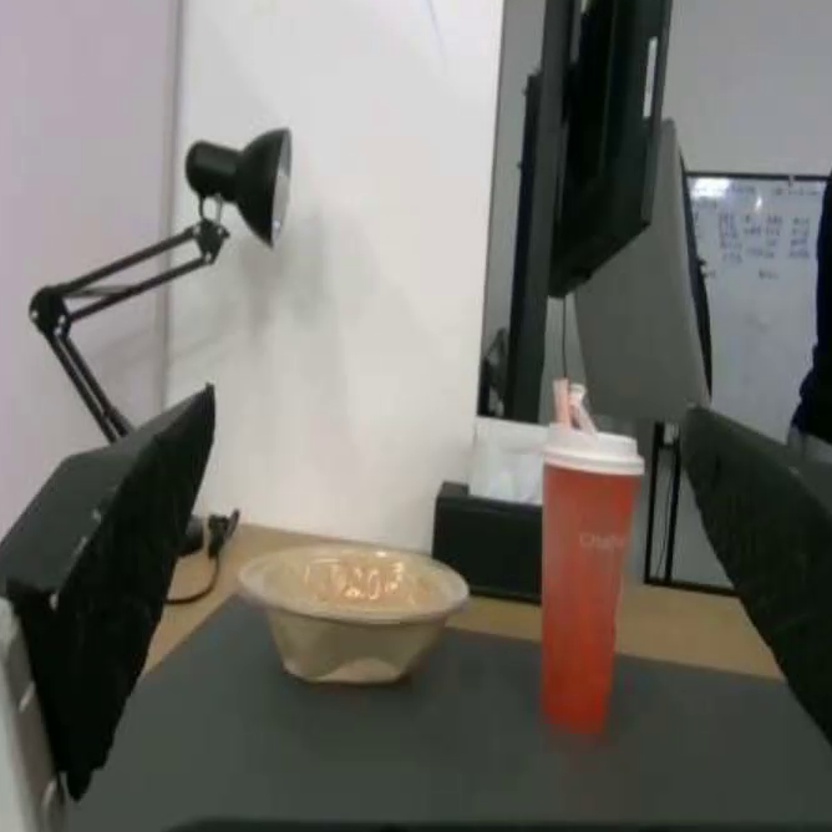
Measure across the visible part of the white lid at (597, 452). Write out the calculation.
Real size ≈ 7.8 cm
Opposite edges: (546, 443), (643, 460)
Size in the image = √((643 - 546)² + (460 - 443)²) = 98 px
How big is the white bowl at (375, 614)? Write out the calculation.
Real size ≈ 15.9 cm
Opposite edges: (268, 614), (451, 614)
Size in the image = 451 - 268 = 183 px
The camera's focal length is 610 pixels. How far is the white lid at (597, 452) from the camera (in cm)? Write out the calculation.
Distance = focal length × real size / size in the image = 610 × 7.8 / 98 = 48.6 cm
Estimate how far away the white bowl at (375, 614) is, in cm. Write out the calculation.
Distance = focal length × real size / size in the image = 610 × 15.9 / 183 = 53.0 cm
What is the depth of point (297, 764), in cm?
42.4
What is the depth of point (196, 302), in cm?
102.8
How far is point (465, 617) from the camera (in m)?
0.735
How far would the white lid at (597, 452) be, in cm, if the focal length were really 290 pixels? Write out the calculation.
Distance = focal length × real size / size in the image = 290 × 7.8 / 98 = 23.1 cm
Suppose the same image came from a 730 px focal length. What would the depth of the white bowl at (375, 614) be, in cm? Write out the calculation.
Distance = focal length × real size / size in the image = 730 × 15.9 / 183 = 63.4 cm
